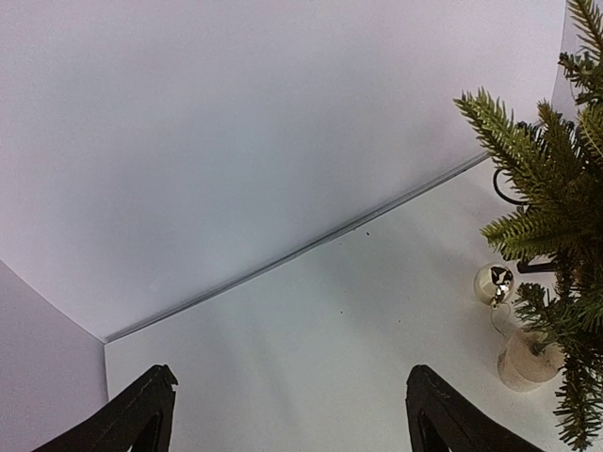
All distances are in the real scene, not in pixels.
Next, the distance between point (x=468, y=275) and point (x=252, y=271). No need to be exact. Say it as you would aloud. Three hundred thirty-five millimetres.
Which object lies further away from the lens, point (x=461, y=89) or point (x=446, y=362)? Point (x=461, y=89).
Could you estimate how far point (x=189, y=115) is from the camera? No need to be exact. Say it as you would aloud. Three hundred twenty-six millimetres.
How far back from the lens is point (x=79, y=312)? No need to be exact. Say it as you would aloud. Four hundred sixteen millimetres.
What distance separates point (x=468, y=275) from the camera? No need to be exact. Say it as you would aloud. Four hundred seven millimetres.
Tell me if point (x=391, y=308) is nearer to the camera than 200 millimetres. No.
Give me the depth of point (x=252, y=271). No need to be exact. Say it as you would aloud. Five hundred fourteen millimetres.
